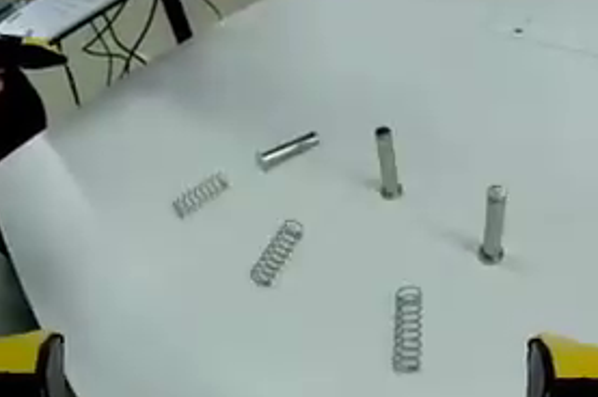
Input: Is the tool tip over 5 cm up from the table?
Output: yep
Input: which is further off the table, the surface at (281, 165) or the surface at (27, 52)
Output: the surface at (27, 52)
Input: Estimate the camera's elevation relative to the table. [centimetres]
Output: about 24.5 cm
